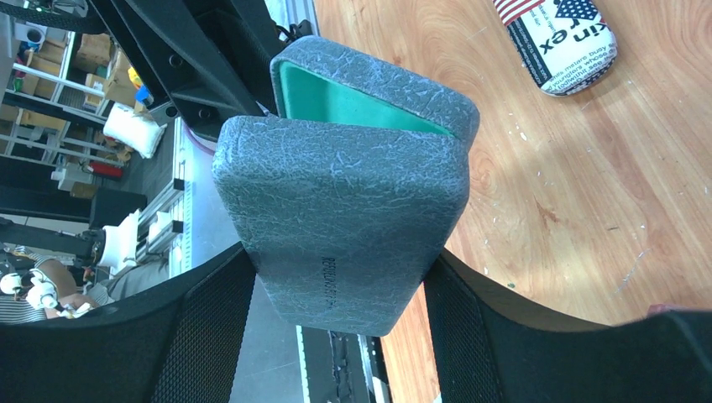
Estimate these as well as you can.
Q1. Point (358, 121) or the flag-patterned pouch at pixel (558, 42): which one is nearer the camera?
A1. Point (358, 121), I think.

Q2. what's the real distance point (103, 154) to point (501, 174)
I need it in mm.
A2. The distance is about 5094 millimetres.

Q3. Point (482, 131) is how far from the camera (mm)?
A3. I'd estimate 353 millimetres.

Q4. How far away from the viewer does point (401, 133) sit (mm)?
A4. It's 90 millimetres away.

